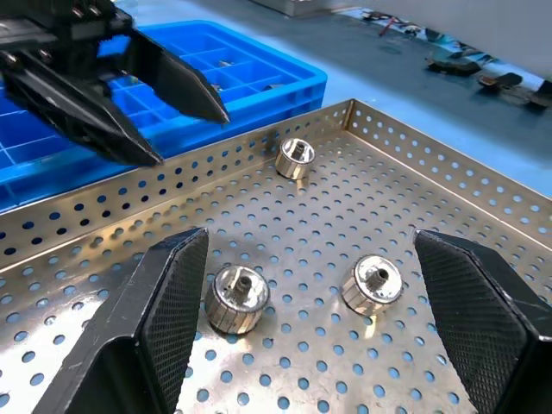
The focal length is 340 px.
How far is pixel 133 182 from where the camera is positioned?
0.24 m

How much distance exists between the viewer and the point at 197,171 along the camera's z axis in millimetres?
279

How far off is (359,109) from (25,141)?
0.33 metres

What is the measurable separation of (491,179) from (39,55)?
13.41 inches

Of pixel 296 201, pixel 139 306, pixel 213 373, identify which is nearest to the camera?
pixel 139 306

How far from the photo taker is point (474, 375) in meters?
0.07

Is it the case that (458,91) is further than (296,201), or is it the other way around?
(458,91)

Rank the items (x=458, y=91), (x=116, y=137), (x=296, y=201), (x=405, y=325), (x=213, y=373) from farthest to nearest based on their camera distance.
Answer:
(x=458, y=91) > (x=296, y=201) > (x=405, y=325) > (x=213, y=373) > (x=116, y=137)

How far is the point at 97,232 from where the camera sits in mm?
242

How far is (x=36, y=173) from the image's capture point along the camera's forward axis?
0.20 meters

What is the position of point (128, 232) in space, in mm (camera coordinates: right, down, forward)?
(-103, 18, 245)

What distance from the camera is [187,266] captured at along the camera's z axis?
8.3 centimetres

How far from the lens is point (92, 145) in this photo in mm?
151

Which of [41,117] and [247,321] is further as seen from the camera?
[247,321]

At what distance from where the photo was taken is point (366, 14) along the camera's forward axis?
2.784ft

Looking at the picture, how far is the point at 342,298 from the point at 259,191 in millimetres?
119

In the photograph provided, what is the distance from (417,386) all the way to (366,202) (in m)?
0.16

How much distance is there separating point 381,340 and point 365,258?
0.166 feet

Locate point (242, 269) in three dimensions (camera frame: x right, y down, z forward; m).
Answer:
(-0.017, 0.039, 0.211)

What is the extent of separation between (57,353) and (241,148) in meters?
0.20

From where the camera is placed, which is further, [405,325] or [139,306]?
[405,325]

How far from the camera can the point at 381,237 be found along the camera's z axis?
0.27 m

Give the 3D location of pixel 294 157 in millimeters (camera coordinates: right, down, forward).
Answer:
(22, -45, 309)
